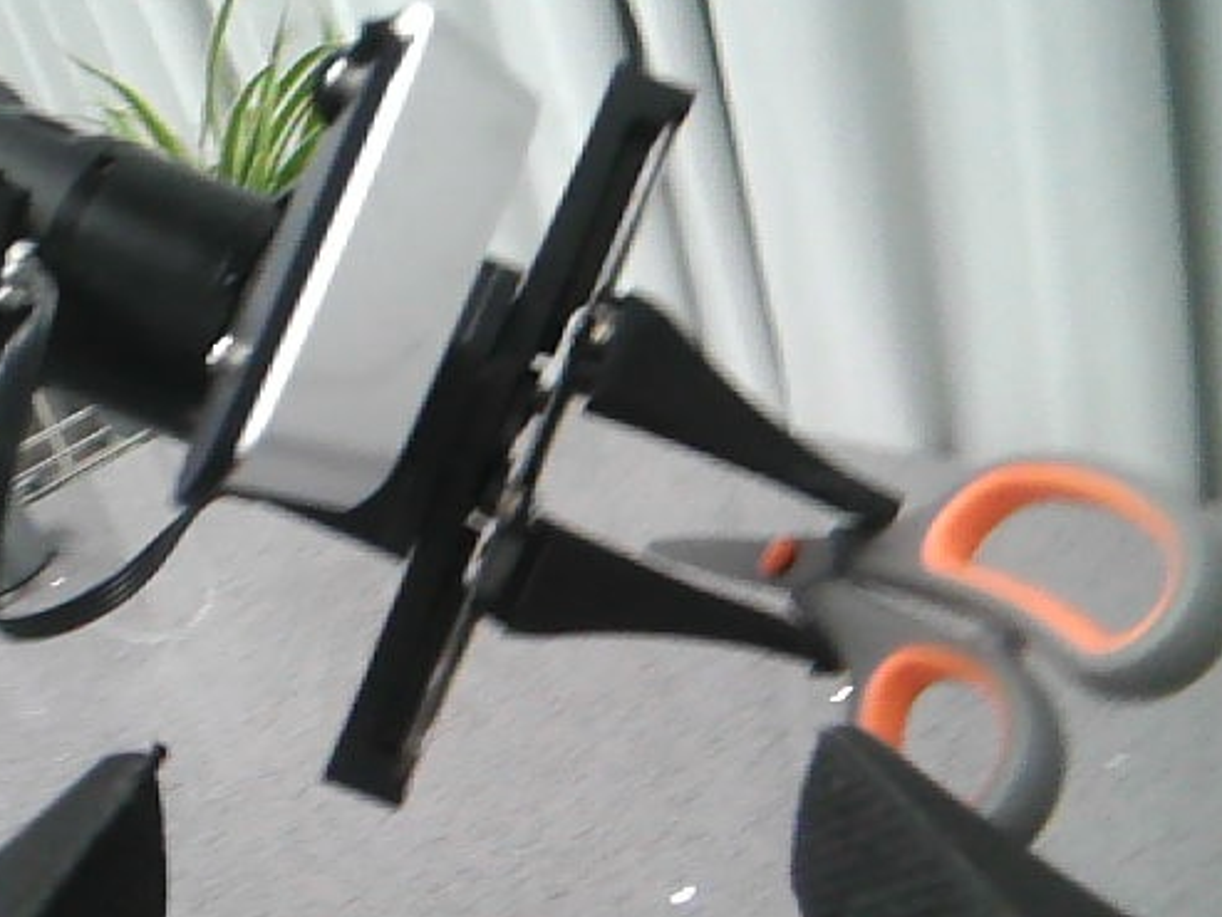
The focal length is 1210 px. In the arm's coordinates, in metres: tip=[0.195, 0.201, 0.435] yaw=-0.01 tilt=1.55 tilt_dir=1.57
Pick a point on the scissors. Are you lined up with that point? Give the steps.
Scissors: pixel (997, 608)
Spot straight below the gripper: below the image
Gap right in the image ≈ 0.084 m
Gap up in the image ≈ 0.106 m
Image right, in the arm's axes = (cos(yaw), sin(yaw)) = (cos(-0.01), sin(-0.01)) = (1.000, -0.010)
Image up, in the arm's axes = (-sin(yaw), cos(yaw)) = (0.010, 1.000)
Move = gap right * image right + gap up * image up = 0.084 * (1.000, -0.010) + 0.106 * (0.010, 1.000) = (0.085, 0.105) m
Target = tip + move = (0.195, 0.201) + (0.085, 0.105) = (0.280, 0.306) m
Distance to move = sqrt(0.085^2 + 0.105^2) = 0.135 m
Lined up (within 0.02 m)? 0.135 >= 0.02, so no
